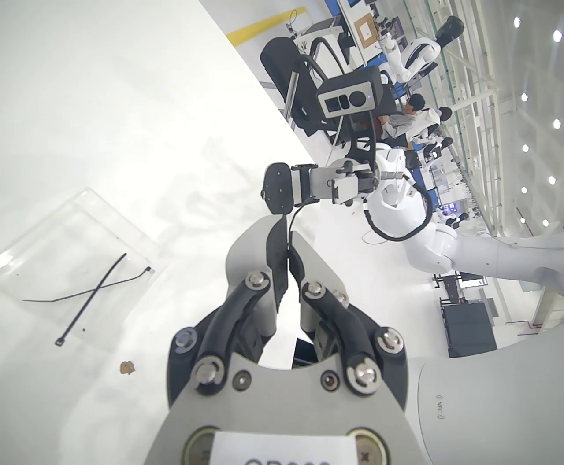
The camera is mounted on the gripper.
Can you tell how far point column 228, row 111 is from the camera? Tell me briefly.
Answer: Looks like 38.1 centimetres.
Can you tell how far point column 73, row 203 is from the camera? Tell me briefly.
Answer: Looks like 18.3 centimetres.
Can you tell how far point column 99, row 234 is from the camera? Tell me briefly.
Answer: Looks like 19.4 centimetres.
